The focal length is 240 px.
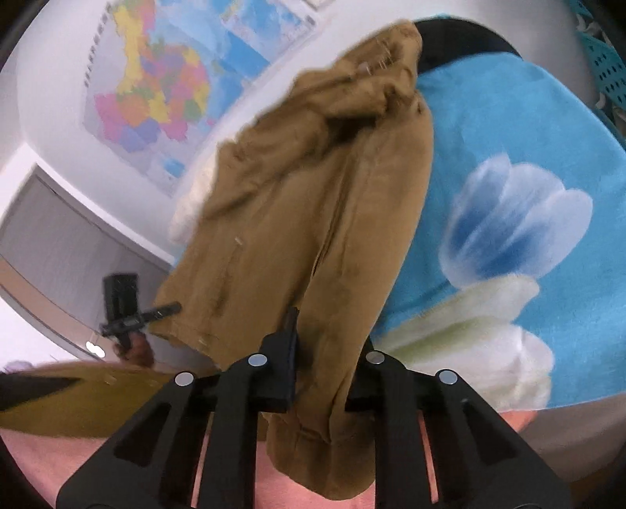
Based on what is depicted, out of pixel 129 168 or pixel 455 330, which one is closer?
pixel 455 330

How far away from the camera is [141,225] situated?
4.048ft

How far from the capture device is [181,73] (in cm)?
44.1

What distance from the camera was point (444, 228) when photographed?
121 mm

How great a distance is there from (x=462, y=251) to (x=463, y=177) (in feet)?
0.173

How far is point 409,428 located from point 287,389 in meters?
0.038

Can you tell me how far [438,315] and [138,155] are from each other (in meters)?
1.076

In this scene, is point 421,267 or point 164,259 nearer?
point 421,267

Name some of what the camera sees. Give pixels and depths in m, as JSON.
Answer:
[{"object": "colourful map", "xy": [157, 86], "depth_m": 0.472}]

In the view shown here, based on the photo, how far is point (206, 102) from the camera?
0.530m

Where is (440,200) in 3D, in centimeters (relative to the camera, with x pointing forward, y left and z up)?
(13.0, -7.7, 3.2)

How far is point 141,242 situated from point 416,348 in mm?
1795

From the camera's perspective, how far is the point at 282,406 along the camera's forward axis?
0.208ft

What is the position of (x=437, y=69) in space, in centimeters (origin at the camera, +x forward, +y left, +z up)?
(20.5, -15.3, 22.7)

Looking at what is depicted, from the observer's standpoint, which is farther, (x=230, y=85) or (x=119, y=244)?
(x=119, y=244)

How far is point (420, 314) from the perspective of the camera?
110 millimetres

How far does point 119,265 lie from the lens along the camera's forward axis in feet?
4.145

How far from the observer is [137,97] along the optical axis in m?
0.497
